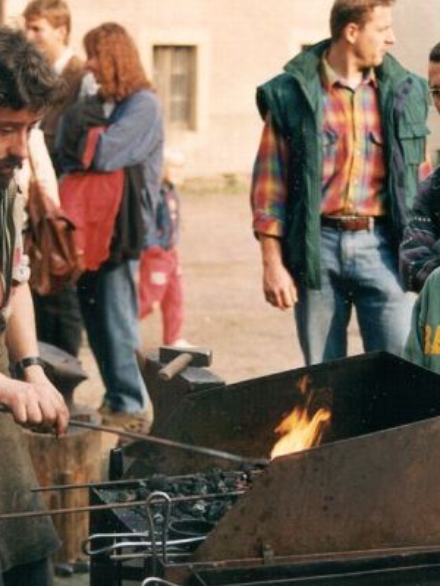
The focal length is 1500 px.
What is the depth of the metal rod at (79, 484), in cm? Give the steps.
Opposite edges: (37, 484), (145, 482)
Real size ≈ 22.5 cm
Size in the image = √((145 − 37)² + (484 − 482)²) = 108 px
Depth = focal length × real size ÷ size in the image = 1500 × 22.5 ÷ 108 = 312.5 cm
